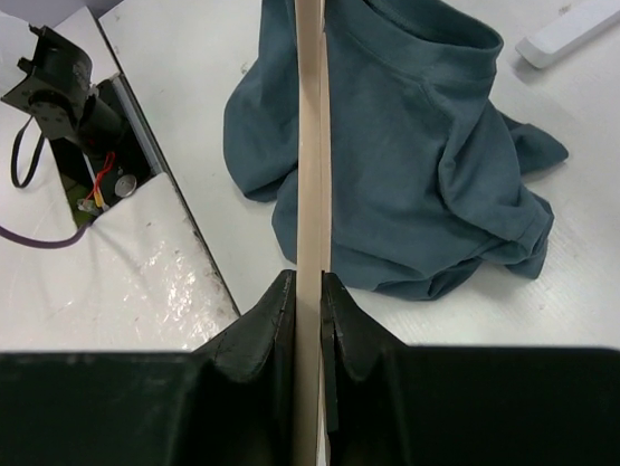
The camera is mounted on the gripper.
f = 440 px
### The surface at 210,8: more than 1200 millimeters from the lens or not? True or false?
false

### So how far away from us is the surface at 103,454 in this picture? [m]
around 0.030 meters

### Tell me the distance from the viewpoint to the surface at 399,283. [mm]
around 366 millimeters

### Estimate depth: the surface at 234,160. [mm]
around 448 millimeters

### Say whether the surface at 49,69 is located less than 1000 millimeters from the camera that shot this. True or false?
true

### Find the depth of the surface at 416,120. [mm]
around 343 millimeters

